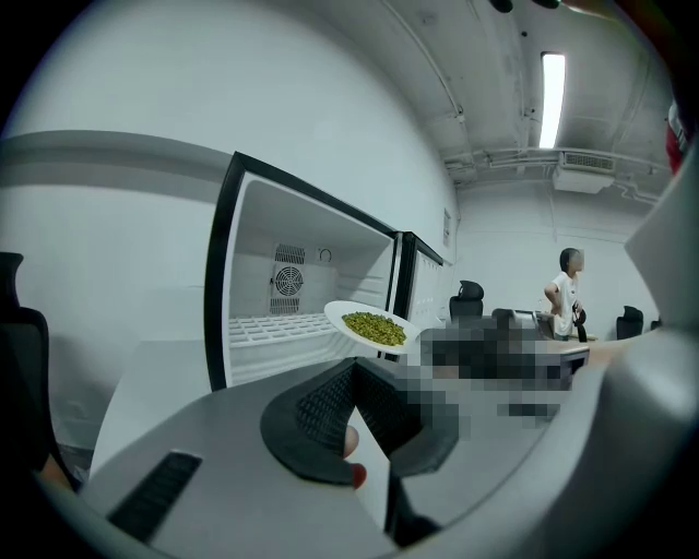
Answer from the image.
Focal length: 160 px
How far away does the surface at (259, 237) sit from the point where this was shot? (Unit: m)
I'd say 0.380m.
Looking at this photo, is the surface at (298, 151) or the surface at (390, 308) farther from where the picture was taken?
The surface at (298, 151) is farther.
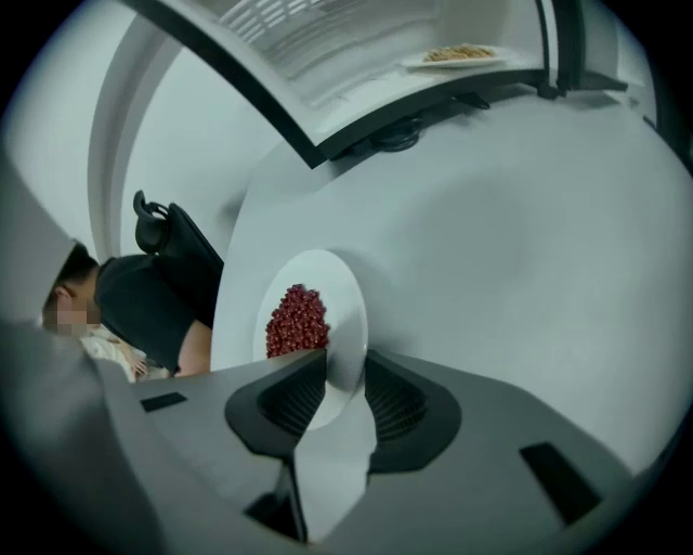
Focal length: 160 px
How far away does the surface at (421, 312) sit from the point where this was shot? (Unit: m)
I'd say 0.109m.
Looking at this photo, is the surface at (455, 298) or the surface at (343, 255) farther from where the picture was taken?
The surface at (343, 255) is farther.
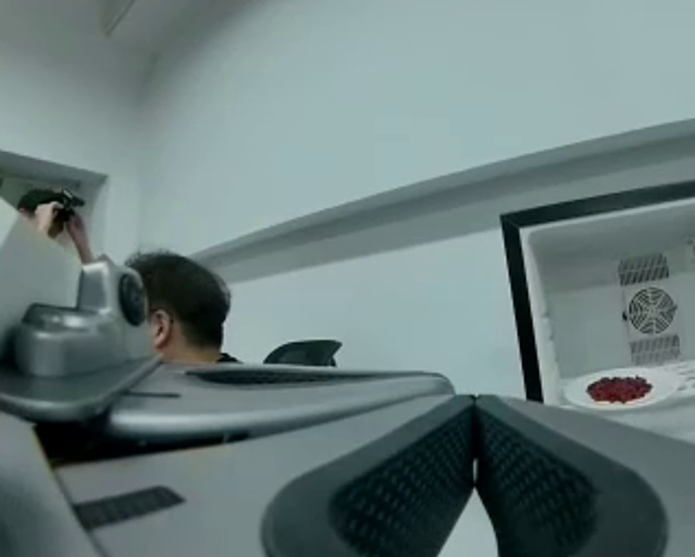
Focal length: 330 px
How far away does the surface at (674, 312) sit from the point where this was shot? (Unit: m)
I'd say 0.371m.
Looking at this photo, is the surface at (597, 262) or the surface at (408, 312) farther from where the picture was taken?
The surface at (408, 312) is farther.
